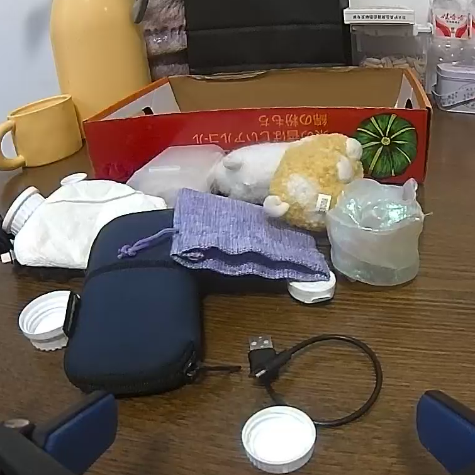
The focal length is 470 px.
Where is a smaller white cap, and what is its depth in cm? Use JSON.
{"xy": [278, 436], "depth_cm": 18.6}
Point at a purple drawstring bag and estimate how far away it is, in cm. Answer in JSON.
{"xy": [223, 235], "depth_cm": 26.5}
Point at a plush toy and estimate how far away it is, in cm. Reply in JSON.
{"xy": [317, 167], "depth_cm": 29.3}
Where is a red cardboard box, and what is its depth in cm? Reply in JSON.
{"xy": [194, 99], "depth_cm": 61.2}
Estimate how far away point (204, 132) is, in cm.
40.4
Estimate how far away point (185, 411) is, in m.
0.211
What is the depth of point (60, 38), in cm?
55.2
